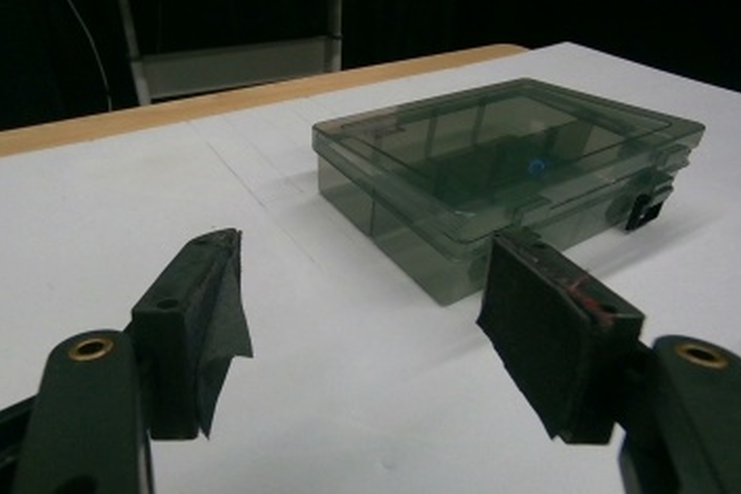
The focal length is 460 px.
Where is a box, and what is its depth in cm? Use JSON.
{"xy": [522, 153], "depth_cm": 29.8}
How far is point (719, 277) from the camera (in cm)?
24.9
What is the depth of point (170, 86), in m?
1.606
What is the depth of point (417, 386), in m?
0.190
